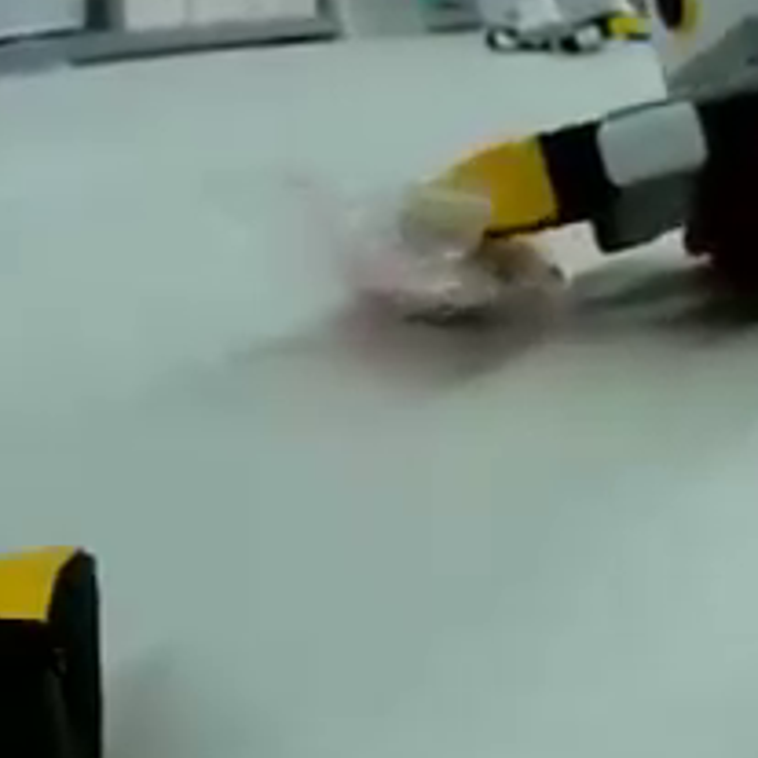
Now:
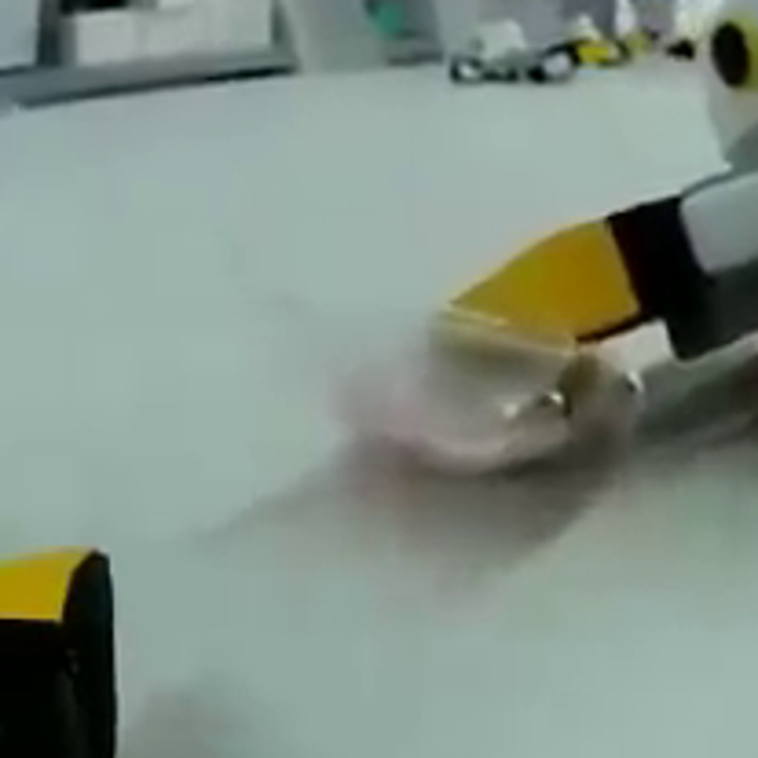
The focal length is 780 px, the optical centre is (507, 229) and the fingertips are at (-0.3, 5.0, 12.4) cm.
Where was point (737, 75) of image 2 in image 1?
[674, 21]
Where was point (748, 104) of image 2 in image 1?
[680, 48]
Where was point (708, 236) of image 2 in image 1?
[618, 155]
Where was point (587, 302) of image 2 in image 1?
[517, 202]
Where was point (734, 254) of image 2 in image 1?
[638, 171]
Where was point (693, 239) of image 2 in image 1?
[606, 157]
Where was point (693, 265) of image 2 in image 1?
[605, 178]
